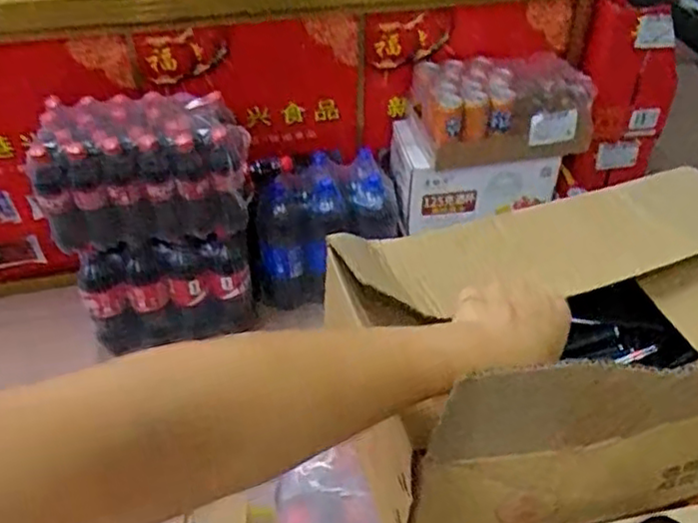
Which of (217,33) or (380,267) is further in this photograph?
(217,33)

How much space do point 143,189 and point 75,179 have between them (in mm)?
113

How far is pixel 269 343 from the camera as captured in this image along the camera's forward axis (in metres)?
0.309

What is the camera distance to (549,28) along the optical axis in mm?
1383

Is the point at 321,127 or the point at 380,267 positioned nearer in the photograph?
the point at 380,267

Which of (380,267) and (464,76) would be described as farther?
(464,76)

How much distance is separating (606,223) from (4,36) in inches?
40.94

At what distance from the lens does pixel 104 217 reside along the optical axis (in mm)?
1141

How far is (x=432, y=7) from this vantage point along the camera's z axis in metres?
1.293

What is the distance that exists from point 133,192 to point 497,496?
862mm

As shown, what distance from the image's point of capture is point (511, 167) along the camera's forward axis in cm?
135.4

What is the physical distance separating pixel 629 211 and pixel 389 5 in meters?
0.833

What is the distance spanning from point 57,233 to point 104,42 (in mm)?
343

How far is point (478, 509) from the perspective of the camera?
414 millimetres

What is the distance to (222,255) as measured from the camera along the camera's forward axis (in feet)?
4.403

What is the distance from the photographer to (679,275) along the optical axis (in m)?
0.535

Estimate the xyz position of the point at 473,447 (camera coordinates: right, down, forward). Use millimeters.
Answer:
(69, 103, 370)

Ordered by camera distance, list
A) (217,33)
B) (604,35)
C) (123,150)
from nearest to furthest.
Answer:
(123,150) → (217,33) → (604,35)

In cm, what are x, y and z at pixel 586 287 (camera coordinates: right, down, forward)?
(18.2, 2.0, 51.5)

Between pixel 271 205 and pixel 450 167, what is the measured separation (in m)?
0.368

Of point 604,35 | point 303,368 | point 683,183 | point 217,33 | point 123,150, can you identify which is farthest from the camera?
point 604,35

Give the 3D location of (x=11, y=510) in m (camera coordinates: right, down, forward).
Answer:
(-0.117, 0.086, 0.233)

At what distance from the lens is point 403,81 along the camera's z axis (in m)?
1.407
